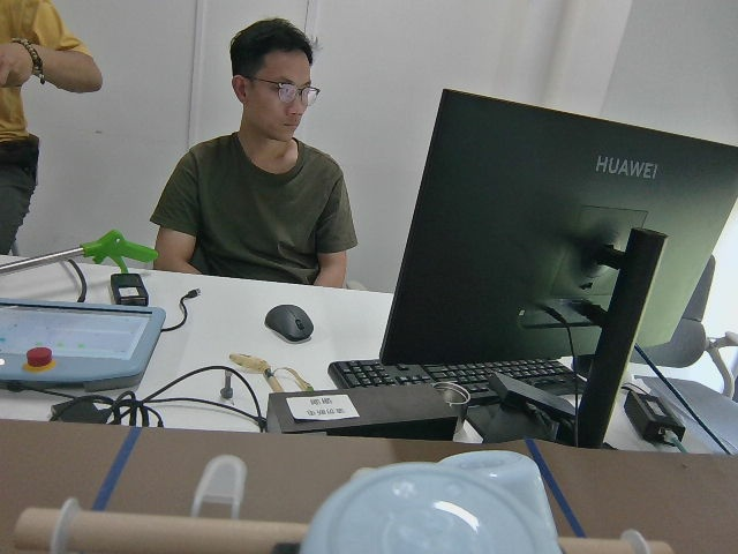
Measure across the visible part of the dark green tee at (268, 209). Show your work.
Real span ≈ 48.8 cm
Edge pixels: (162, 196), (351, 220)
Span in the image = √((351 - 162)² + (220 - 196)²) = 191 px
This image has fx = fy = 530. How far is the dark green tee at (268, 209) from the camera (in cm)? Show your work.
Distance = focal length × real span / span in the image = 530 × 48.8 / 191 = 135.4 cm
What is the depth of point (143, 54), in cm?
210.2
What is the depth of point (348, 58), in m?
2.224
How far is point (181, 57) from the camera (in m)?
2.123
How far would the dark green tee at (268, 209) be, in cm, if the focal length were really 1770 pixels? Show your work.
Distance = focal length × real span / span in the image = 1770 × 48.8 / 191 = 452.2 cm
